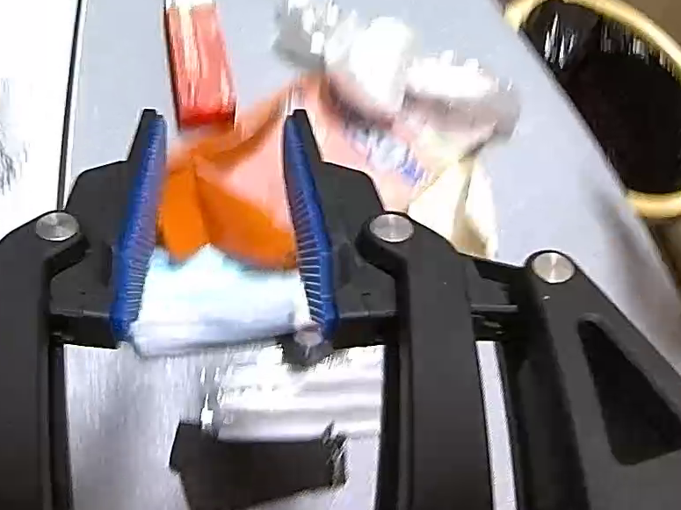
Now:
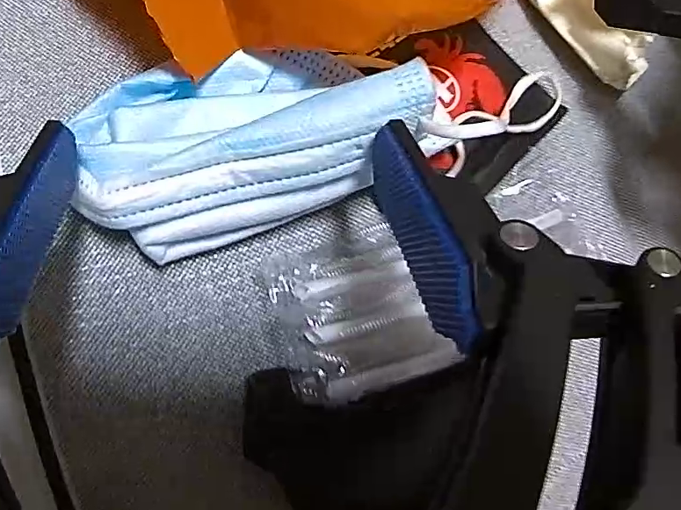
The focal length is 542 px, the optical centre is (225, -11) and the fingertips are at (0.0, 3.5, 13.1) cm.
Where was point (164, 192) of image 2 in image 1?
[153, 318]
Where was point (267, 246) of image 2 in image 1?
[207, 356]
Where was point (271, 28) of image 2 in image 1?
[222, 246]
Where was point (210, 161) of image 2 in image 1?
[182, 305]
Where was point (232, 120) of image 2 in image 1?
[196, 289]
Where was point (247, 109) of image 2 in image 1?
[205, 284]
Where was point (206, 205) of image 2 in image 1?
[176, 329]
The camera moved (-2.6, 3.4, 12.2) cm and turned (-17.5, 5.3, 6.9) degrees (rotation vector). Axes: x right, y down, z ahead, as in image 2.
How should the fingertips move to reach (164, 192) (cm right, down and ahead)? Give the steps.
Match in image 1: (153, 318)
Lens distortion: too large to triangulate
Estimated depth ≈ 12.1 cm
Right of the camera ≈ -1.4 cm
Down from the camera ≈ 4.8 cm
From the fingertips = (right, down, depth) - fingertips = (-1.4, 4.8, 12.1) - (0.0, 3.5, 13.1) = (-1.4, 1.3, -1.0) cm
Would the fingertips close on that exact spot? maybe
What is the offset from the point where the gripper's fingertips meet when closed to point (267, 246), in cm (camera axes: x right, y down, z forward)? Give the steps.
Match in image 1: (207, 356)
Lens distortion: too large to triangulate
Estimated depth ≈ 13.5 cm
Right of the camera ≈ 1.1 cm
Down from the camera ≈ 7.0 cm
From the fingertips = (right, down, depth) - fingertips = (1.1, 7.0, 13.5) - (0.0, 3.5, 13.1) = (1.1, 3.5, 0.4) cm
Would the fingertips close on that exact spot? no
